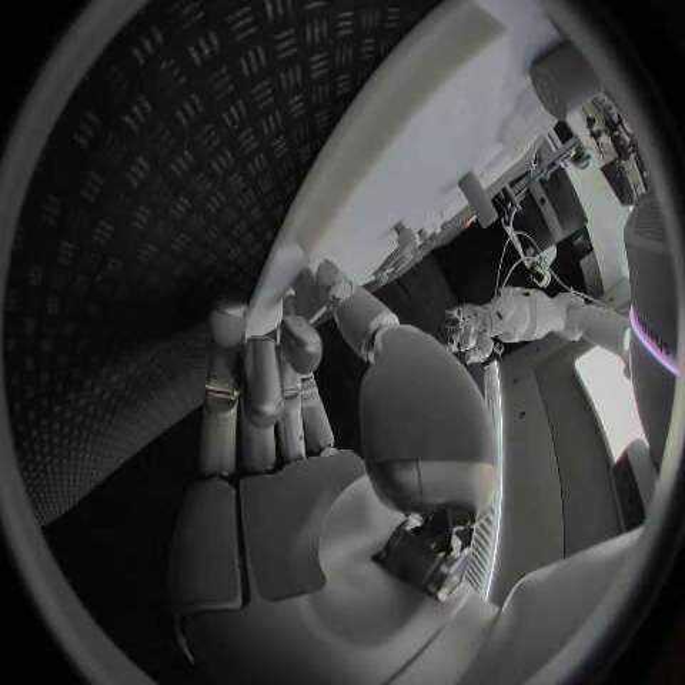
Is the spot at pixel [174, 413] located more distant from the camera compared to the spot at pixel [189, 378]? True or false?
true
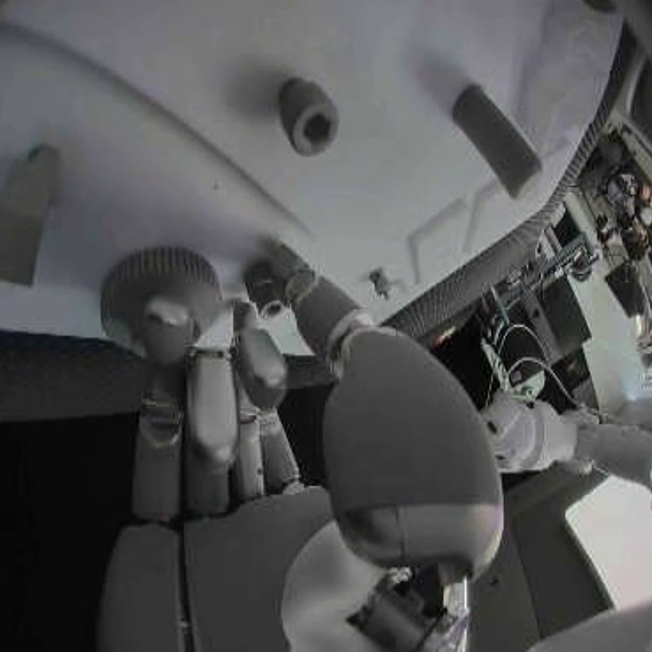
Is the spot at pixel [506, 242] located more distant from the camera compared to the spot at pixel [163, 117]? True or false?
true
